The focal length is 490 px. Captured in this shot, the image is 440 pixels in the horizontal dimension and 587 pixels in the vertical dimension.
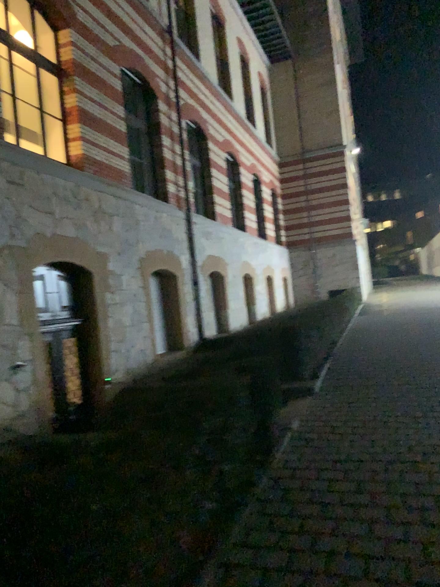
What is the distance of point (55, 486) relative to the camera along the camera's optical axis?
1.93m

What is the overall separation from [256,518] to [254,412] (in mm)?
1510

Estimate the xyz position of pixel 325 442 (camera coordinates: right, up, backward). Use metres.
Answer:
(0.97, -1.42, -4.46)

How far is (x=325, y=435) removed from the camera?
466 cm

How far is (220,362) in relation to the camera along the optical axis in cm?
463

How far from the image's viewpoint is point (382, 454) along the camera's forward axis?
4020mm

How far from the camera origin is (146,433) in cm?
259

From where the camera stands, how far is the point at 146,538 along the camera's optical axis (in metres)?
2.33

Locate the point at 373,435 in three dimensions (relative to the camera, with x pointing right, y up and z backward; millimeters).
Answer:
(1421, -1365, -4492)

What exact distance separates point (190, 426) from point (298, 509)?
948mm

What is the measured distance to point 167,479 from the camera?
2.61 m

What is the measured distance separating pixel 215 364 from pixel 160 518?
202cm

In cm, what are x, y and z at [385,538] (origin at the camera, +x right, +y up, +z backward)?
(94, -142, -276)

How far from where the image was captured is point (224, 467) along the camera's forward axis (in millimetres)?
3172

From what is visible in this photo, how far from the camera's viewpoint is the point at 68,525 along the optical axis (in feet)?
5.95
